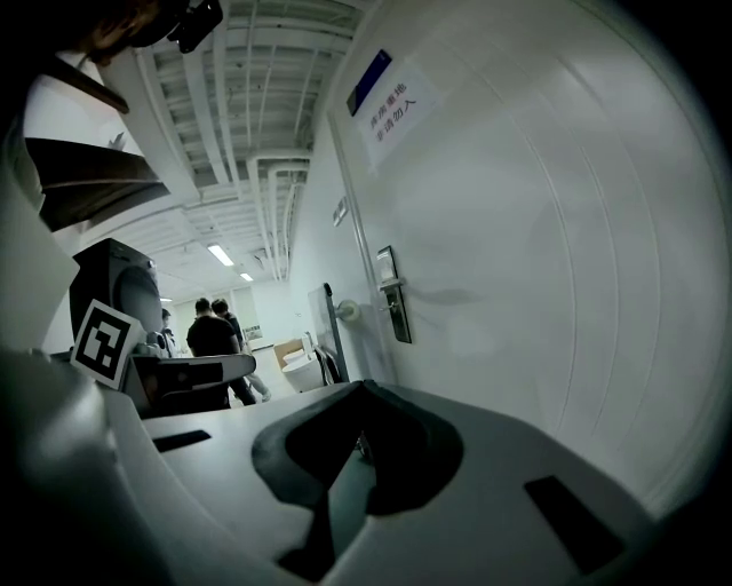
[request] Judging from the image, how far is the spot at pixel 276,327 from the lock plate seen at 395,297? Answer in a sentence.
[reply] The estimated distance from the lock plate seen at 395,297 to the spot at pixel 276,327 is 539 cm.
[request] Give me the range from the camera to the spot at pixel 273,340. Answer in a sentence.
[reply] From where the picture was taken, the spot at pixel 273,340 is about 495 cm away.
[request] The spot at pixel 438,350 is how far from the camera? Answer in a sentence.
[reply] From the viewpoint of this photo, the spot at pixel 438,350 is 45 cm away.
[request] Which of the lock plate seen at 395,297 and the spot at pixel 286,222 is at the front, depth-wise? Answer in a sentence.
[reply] Of the lock plate seen at 395,297 and the spot at pixel 286,222, the one in front from the camera's view is the lock plate seen at 395,297.
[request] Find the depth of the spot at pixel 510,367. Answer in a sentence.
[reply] The spot at pixel 510,367 has a depth from the camera of 28 cm.
